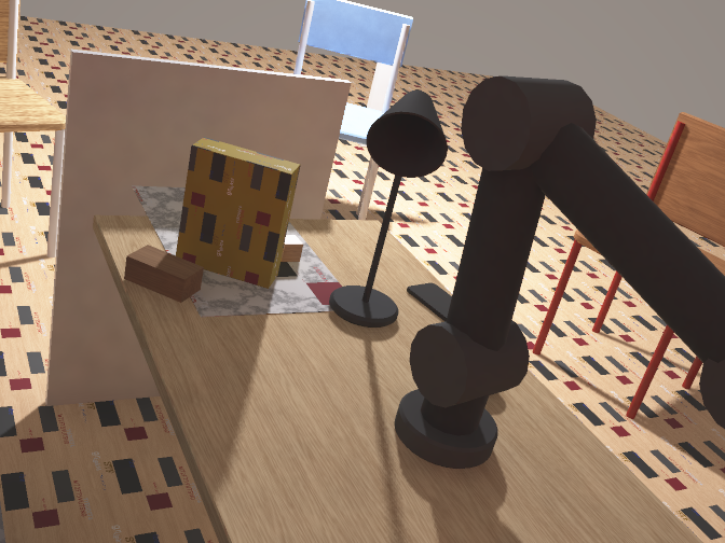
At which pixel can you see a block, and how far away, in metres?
(163, 273), 1.289 metres

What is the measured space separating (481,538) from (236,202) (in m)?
0.667

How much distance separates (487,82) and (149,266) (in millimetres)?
634

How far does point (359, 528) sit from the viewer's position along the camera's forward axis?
94.7cm

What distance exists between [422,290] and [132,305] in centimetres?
53.1

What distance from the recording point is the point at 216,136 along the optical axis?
1.836 m

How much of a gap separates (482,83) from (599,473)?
57.5 cm

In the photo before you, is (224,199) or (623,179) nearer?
(623,179)

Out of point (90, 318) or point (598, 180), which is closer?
point (598, 180)

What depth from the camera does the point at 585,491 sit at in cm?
110.4

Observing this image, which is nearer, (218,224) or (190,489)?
(218,224)

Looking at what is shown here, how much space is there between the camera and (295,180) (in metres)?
1.352

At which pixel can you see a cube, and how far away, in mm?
(291, 249), 1498 mm

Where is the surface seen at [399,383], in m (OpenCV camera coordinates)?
(0.056, 0.169, 1.237)

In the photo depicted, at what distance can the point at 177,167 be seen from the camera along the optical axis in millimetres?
1832

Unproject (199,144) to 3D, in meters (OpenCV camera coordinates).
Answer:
(-0.265, -0.206, 1.331)

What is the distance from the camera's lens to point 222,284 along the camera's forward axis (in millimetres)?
1378

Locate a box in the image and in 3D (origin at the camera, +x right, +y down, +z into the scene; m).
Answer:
[236,211], at (-0.208, -0.099, 1.354)

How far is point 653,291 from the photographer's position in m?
0.911

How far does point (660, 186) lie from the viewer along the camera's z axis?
2.785 m
